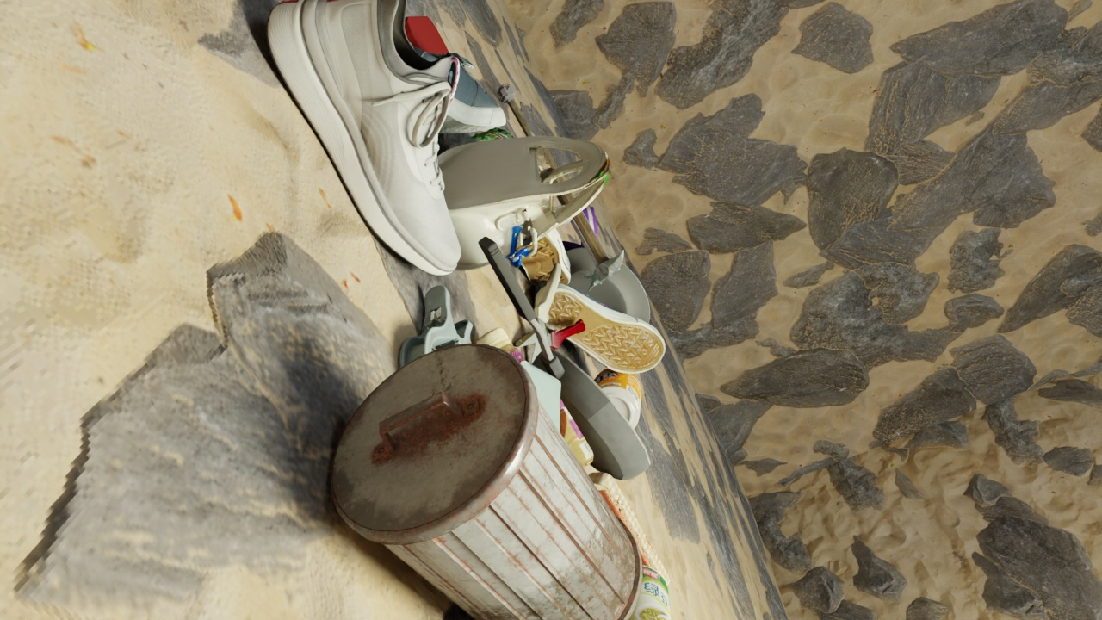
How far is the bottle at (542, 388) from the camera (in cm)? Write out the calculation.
Edges: (486, 332), (593, 459)
True size across the view ≈ 16.9 cm
Size in the image = √((593 − 486)² + (459 − 332)²) = 166 px
Focal length ≈ 790 px
Distance from the camera = focal length × true size ÷ size in the image = 790 × 16.9 ÷ 166 = 80.4 cm
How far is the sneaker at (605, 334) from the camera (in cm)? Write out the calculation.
Edges: (549, 306), (663, 357)
True size across the view ≈ 18.8 cm
Size in the image = √((663 − 549)² + (357 − 306)²) = 125 px
Distance from the camera = focal length × true size ÷ size in the image = 790 × 18.8 ÷ 125 = 118.8 cm
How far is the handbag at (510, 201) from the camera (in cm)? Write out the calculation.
Edges: (439, 167), (609, 167)
True size across the view ≈ 18.1 cm
Size in the image = 609 − 439 = 170 px
Distance from the camera = focal length × true size ÷ size in the image = 790 × 18.1 ÷ 170 = 84.1 cm
